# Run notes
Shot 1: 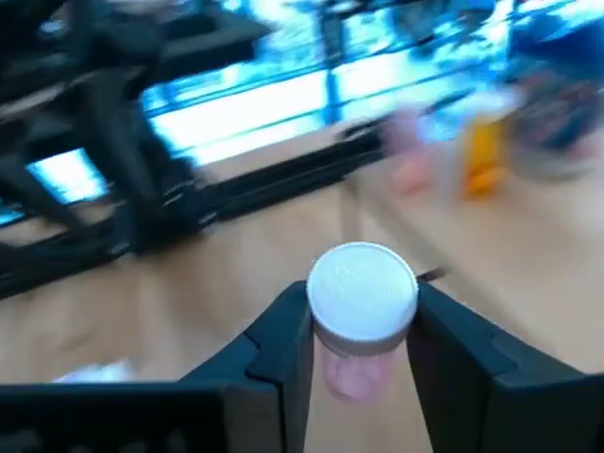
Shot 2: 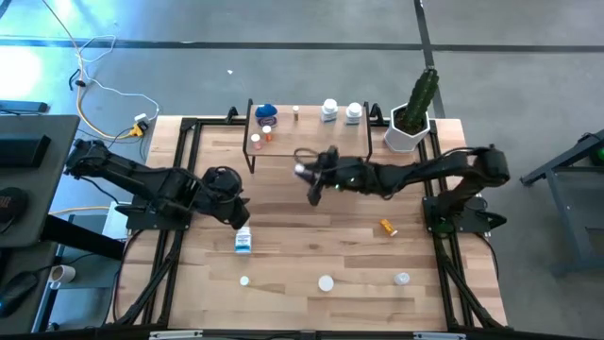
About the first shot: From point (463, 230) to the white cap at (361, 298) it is 16 cm.
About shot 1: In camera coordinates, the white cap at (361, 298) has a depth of 9 cm.
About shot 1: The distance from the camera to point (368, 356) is 9 cm.
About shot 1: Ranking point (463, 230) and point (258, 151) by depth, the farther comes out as point (258, 151).
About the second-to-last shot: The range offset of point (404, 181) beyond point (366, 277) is 17 cm.
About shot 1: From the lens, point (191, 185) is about 54 cm away.
